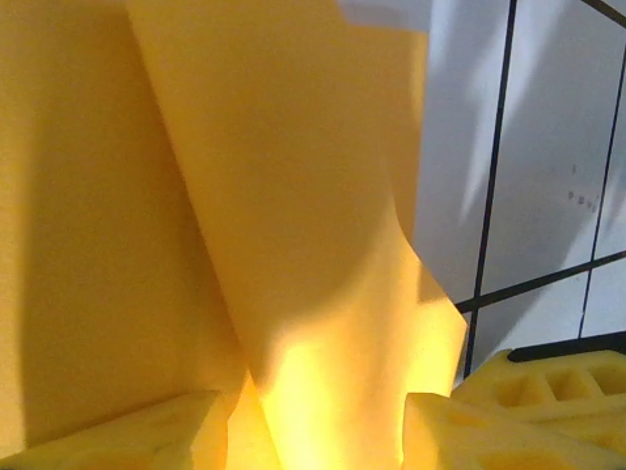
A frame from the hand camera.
In camera coordinates, the surface at (409,204) has a depth of 12.6cm.
Seen from the camera, of the surface at (104,182) and the surface at (460,135) the further one is the surface at (460,135).
Measured in 3D, the distance from the surface at (599,414) to the surface at (104,182) is 11.7cm.
The depth at the surface at (511,399) is 13.5cm.
